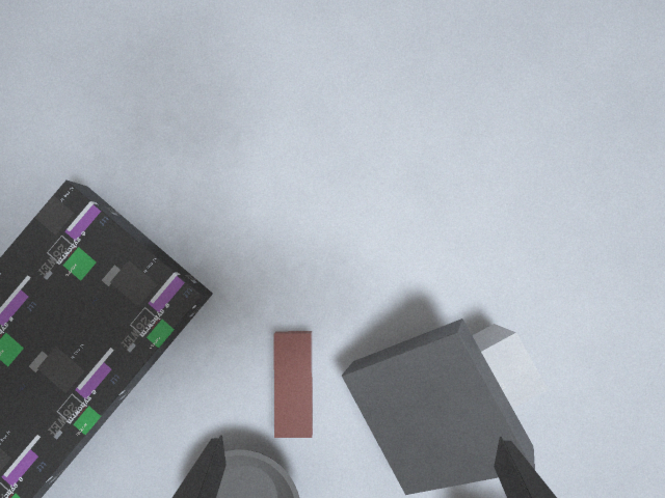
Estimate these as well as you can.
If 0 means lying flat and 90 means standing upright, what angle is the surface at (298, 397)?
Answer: Roughly 0 degrees
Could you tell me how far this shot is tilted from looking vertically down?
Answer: Roughly 2 degrees
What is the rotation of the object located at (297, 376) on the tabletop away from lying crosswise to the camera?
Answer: Roughly 89 degrees
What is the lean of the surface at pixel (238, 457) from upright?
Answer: Roughly 43 degrees
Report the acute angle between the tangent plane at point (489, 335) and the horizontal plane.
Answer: Roughly 90 degrees
